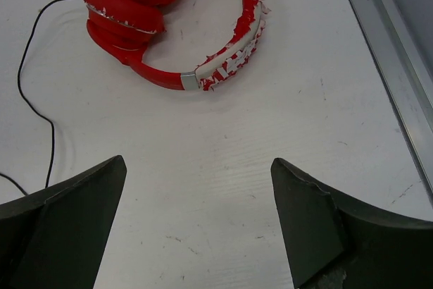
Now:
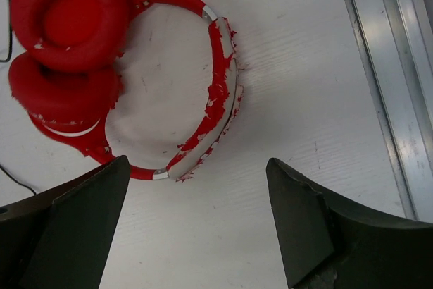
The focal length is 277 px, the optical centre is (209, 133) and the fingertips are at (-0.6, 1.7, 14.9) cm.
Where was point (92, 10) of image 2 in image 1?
out of view
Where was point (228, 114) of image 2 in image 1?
[252, 33]
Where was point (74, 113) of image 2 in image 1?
[130, 15]
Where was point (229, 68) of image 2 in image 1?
[256, 5]
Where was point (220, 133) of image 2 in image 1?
[245, 46]
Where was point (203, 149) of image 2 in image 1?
[229, 54]
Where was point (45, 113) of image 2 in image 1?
[108, 9]
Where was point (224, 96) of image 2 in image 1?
[251, 21]
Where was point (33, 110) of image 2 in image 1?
[99, 7]
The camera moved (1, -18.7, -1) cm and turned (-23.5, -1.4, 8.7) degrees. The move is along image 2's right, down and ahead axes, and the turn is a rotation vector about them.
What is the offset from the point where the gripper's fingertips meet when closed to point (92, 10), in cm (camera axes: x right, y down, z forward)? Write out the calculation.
Match in image 1: out of view, so can't triangulate
Depth: about 21.4 cm
Right of the camera = (x - centre x) * depth / focal length = (92 - 209) * 21.4 / 277 = -9.0 cm
Down from the camera = (y - centre y) * depth / focal length = (10 - 133) * 21.4 / 277 = -9.5 cm
Offset = (right, down, depth) - fingertips = (-9.0, -9.5, 21.4) - (-0.6, 1.7, 14.9) = (-8.4, -11.2, 6.5) cm
Between the fingers? no
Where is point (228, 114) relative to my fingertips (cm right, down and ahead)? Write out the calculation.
Match in image 1: (252, 33)
Lens distortion: small
With the camera's turn undone = (252, 33) rotated by (23.5, 1.4, -8.7) degrees = (242, -138)
Shift in y = -138 - 114 = -252 px
Pixels from centre = -138 - 133 = -271 px
Depth = (focal length * move down - pixels from centre * move ahead) / shift = (277 * (-18.7) - (-271) * (-1)) / (-252) = (-5179.9 - 271) / (-252) = -5450.9 / (-252) = 21.6 cm
Right of the camera = (x - centre x) * depth / focal length = (228 - 209) * 21.6 / 277 = 1.5 cm
Down from the camera = (y - centre y) * depth / focal length = (114 - 133) * 21.6 / 277 = -1.5 cm
Offset = (right, down, depth) - fingertips = (1.5, -1.5, 21.6) - (-0.6, 1.7, 14.9) = (2.1, -3.2, 6.7) cm
Between the fingers? no
